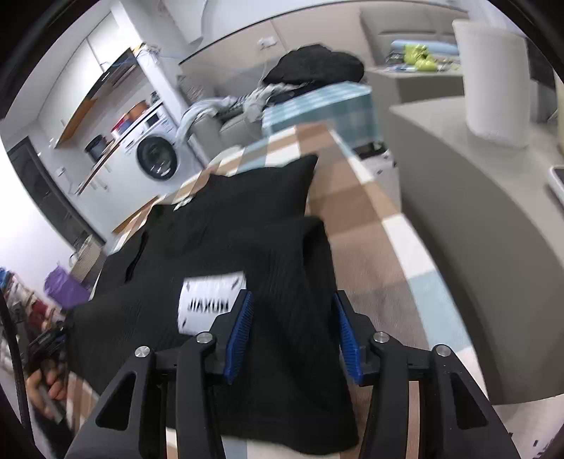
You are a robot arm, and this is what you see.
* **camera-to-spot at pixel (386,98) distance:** 60.0 centimetres
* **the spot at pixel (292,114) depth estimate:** 101.7 centimetres
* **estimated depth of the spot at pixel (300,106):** 109.0 centimetres
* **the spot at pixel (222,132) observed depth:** 160.5 centimetres
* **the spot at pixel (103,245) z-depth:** 229.0 centimetres
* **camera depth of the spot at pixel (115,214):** 228.8 centimetres
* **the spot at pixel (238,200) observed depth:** 31.2 centimetres
